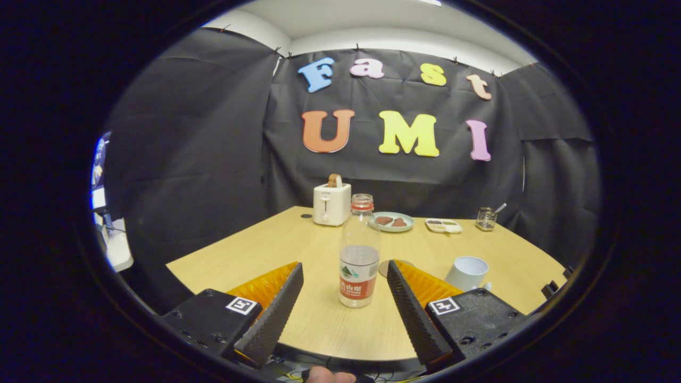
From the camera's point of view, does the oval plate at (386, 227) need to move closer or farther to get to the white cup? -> Closer.
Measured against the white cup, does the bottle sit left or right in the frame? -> Left.
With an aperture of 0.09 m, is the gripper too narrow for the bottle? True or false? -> False.
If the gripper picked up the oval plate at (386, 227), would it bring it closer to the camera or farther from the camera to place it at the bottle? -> Closer.
